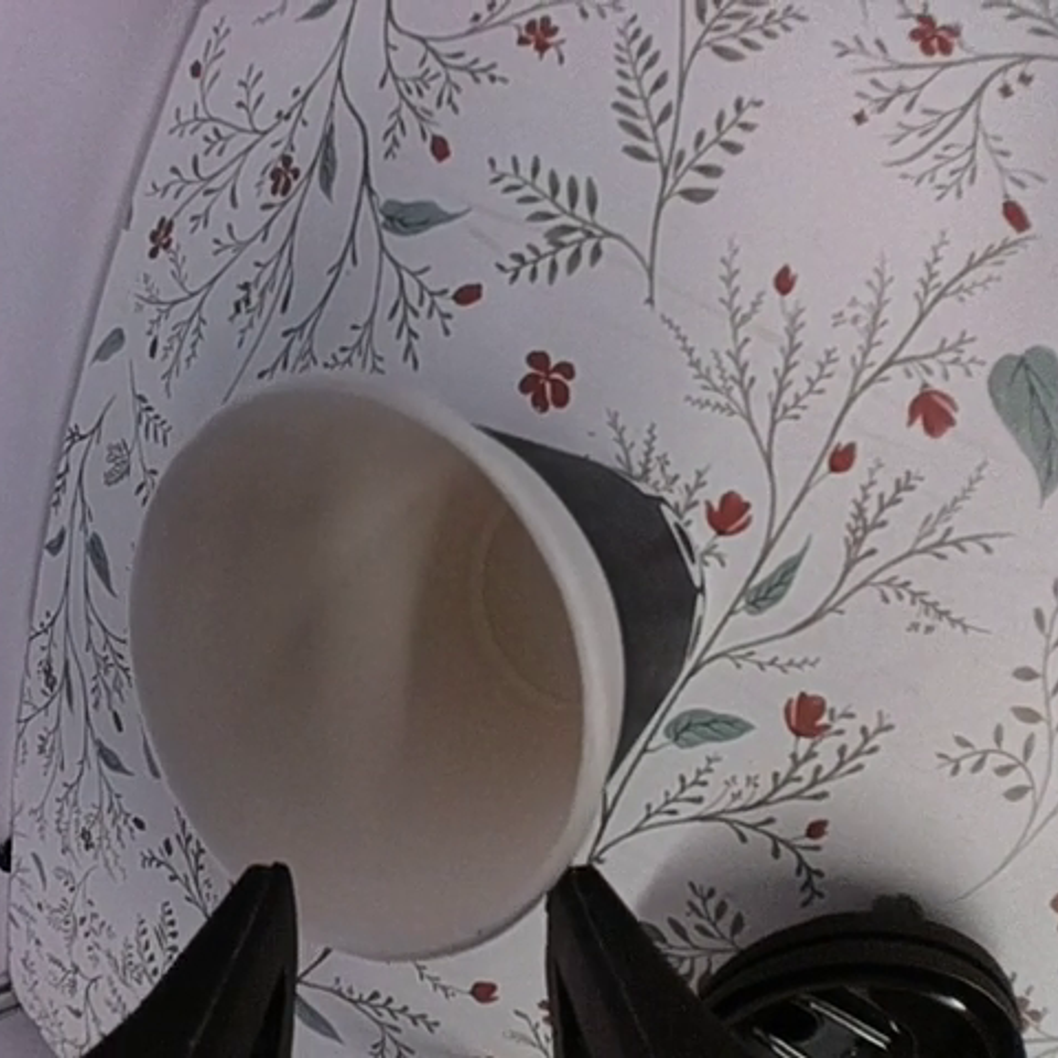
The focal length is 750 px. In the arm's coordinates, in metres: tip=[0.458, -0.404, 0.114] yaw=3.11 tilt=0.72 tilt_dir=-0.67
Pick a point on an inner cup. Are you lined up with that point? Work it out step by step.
Inner cup: pixel (353, 726)
Going straight down, the gripper lands at: (456, 872)
Error right in the picture ≈ -0.037 m
Error up in the picture ≈ 0.010 m
Picture right, in the arm's axes = (cos(yaw), sin(yaw)) = (cos(3.11), sin(3.11)) = (-1.000, 0.032)
Picture up, in the arm's axes = (-sin(yaw), cos(yaw)) = (-0.032, -1.000)
Move = error right × picture right + error up × picture up = -0.037 × (-1.000, 0.032) + 0.010 × (-0.032, -1.000) = (0.037, -0.011) m
New position = tip + move = (0.458, -0.404) + (0.037, -0.011) = (0.495, -0.415) m
Length of the move = √(0.037² + (-0.011)²) = 0.039 m
Lined up (within 0.02 m)? 0.039 ≥ 0.02, so no
